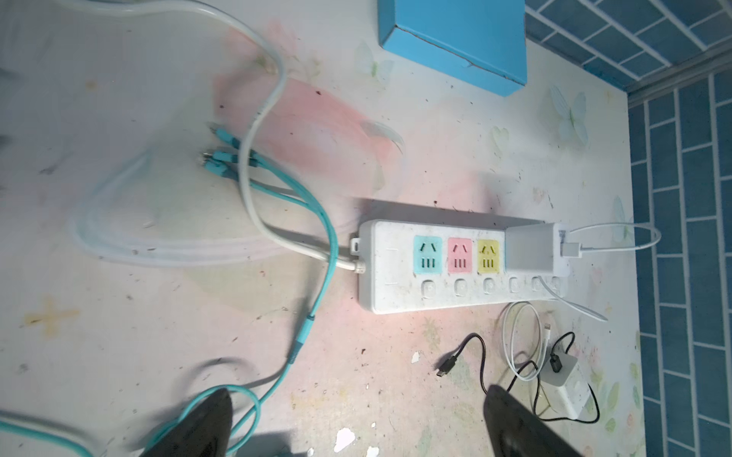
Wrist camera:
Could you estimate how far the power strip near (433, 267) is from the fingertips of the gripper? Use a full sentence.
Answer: From the fingertips, the distance to the power strip near (433, 267) comes to 167 mm.
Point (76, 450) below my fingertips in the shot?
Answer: Yes.
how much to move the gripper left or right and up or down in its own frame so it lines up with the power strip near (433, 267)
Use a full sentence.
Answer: The in-plane displacement from the gripper axis to the power strip near (433, 267) amounts to 72 mm right and 40 mm down.
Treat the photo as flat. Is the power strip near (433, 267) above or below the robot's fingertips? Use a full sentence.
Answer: The power strip near (433, 267) appears above the robot's fingertips in the photo.
